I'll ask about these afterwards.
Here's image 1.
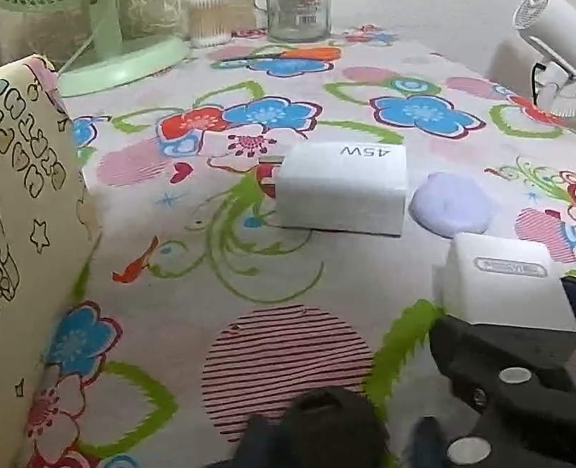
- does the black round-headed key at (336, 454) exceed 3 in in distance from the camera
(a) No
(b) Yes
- (b) Yes
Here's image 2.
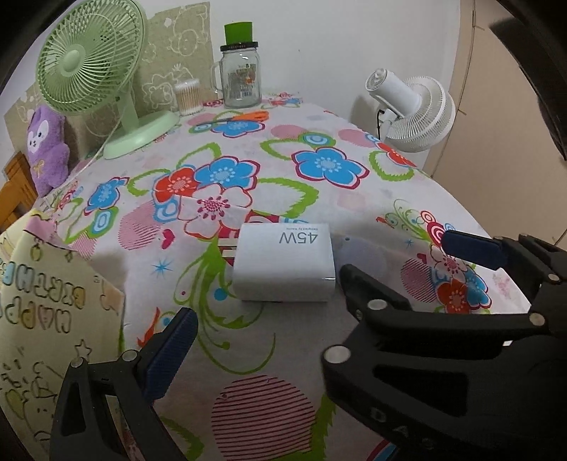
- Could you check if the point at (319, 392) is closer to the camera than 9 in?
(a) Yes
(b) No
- (a) Yes
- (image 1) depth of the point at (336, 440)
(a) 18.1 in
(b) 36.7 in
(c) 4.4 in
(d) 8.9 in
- (c) 4.4 in
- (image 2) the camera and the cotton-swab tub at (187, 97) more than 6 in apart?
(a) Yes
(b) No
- (a) Yes
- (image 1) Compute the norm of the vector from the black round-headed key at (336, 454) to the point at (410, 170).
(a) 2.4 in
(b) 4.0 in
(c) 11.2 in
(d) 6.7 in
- (d) 6.7 in
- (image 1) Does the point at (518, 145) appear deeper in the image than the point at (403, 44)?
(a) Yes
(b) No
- (b) No
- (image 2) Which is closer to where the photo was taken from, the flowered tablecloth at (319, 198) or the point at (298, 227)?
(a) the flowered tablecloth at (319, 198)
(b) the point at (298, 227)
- (b) the point at (298, 227)
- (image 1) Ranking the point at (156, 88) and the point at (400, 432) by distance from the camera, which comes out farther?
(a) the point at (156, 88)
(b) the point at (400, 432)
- (a) the point at (156, 88)
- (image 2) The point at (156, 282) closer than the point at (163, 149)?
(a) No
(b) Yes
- (b) Yes
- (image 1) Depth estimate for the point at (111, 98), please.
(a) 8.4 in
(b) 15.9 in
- (b) 15.9 in
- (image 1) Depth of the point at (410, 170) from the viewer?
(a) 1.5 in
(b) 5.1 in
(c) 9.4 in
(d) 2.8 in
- (c) 9.4 in
